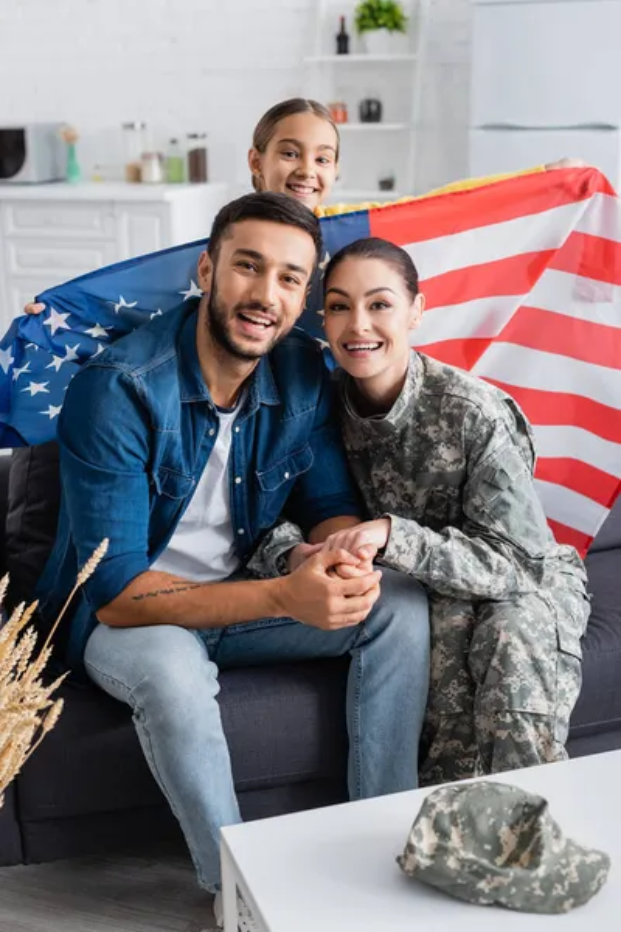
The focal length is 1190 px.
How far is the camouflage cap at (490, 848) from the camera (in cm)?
136.0
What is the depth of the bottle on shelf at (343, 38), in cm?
501.6
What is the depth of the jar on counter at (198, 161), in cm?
532.0
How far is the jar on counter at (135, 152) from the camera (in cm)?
537.1
